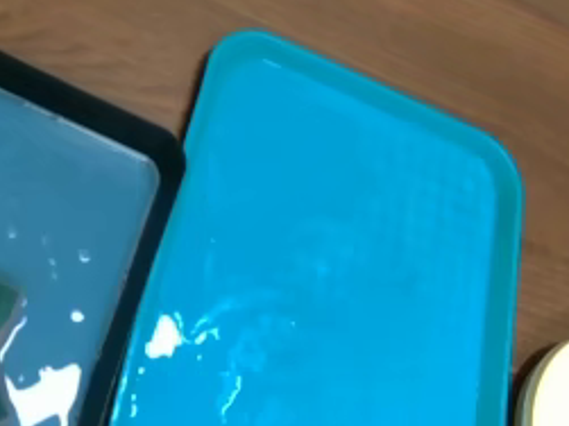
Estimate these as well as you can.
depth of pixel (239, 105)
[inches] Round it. Approximately 23 inches.
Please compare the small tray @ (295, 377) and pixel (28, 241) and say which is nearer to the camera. Pixel (28, 241).
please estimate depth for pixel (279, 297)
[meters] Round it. Approximately 0.55 meters.
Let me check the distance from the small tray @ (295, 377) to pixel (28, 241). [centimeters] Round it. Approximately 21 centimeters.
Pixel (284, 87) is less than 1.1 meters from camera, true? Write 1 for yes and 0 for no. 1
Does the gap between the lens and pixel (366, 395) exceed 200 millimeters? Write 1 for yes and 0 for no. 1
